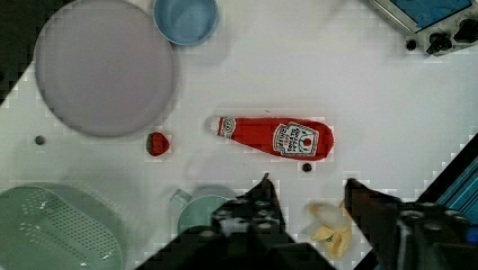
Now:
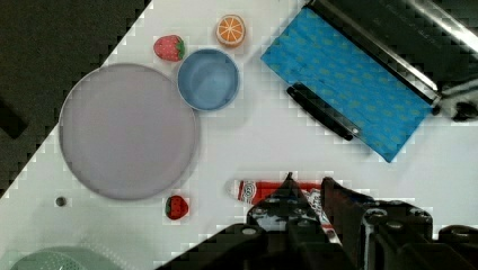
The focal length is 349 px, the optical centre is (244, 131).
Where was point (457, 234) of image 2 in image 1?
on the gripper
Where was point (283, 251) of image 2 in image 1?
on the gripper
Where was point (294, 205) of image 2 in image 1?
on the gripper
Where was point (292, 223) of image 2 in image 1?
on the gripper
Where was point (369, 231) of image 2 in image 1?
on the gripper
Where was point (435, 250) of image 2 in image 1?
on the gripper
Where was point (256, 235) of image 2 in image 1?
on the gripper
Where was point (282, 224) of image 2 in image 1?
on the gripper
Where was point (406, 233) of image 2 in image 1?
on the gripper
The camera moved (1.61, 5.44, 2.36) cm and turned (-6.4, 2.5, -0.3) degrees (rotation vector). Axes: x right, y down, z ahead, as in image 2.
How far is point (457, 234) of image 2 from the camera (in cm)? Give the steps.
Same point in image 1: it moves with the camera, so can't triangulate
Estimated depth ≈ 10.6 cm
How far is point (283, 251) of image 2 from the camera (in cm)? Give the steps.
Same point in image 1: it moves with the camera, so can't triangulate
Estimated depth ≈ 9.7 cm
